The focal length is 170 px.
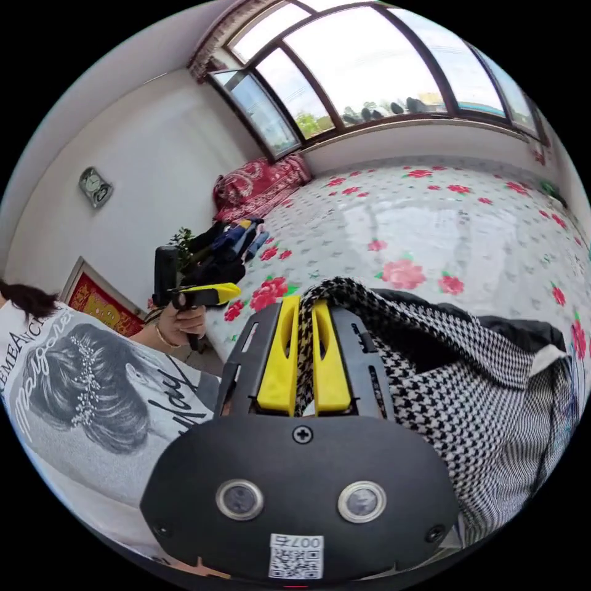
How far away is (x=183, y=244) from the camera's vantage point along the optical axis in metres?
1.170

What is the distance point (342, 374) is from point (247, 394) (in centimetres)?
4.0

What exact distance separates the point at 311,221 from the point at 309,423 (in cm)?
105.1

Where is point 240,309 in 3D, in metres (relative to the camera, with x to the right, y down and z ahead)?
(-0.253, 0.032, 0.742)

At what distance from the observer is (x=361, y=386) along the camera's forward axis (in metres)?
0.062

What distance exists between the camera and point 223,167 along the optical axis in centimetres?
149.9

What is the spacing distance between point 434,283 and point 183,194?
2.125 meters

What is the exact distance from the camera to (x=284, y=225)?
1126 millimetres

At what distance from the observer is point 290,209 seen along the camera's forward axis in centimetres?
128.1

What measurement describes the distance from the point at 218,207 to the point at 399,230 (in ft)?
5.860

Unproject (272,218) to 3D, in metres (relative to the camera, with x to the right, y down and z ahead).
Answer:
(-0.208, -0.693, 1.335)

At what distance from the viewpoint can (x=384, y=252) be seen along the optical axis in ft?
1.784

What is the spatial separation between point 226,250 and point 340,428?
3.382 feet

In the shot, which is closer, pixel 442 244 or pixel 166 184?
pixel 442 244

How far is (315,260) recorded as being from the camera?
2.279 ft

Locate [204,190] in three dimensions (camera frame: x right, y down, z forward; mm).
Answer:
(-1007, -1203, 1478)

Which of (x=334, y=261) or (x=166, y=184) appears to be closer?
(x=334, y=261)

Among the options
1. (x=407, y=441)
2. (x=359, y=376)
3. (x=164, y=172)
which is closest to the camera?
(x=407, y=441)

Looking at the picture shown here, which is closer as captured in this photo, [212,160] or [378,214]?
[378,214]

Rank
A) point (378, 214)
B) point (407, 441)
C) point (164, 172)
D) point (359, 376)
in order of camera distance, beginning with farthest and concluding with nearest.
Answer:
point (164, 172) > point (378, 214) > point (359, 376) > point (407, 441)

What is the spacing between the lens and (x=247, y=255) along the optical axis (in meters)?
1.013

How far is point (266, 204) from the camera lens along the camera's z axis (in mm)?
1503

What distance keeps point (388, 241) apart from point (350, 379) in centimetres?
64.2
